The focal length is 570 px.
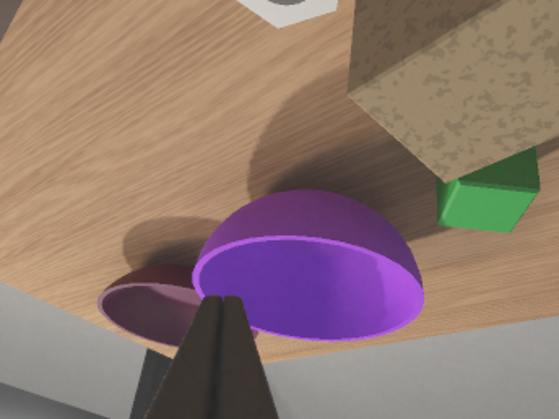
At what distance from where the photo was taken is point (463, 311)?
35.2cm

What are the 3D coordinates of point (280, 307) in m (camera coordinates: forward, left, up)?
(0.311, -0.001, -0.054)

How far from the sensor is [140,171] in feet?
0.90

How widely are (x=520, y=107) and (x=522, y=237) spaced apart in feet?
0.52

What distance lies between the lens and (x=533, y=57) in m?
0.13

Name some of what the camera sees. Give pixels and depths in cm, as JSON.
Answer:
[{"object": "box", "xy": [537, 10], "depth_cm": 11.7}, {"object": "bowl", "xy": [312, 273], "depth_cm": 31.2}, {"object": "cube", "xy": [489, 194], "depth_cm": 20.8}]

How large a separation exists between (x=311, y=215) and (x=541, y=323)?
252.3 cm

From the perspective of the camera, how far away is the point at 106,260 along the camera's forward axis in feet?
1.17

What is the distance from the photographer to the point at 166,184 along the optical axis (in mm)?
280

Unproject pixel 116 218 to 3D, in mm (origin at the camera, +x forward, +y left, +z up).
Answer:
(312, 89, -5)

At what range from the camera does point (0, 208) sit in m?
0.32

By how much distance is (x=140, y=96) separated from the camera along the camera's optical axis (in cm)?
23.2

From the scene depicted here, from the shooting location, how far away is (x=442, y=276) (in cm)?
32.0
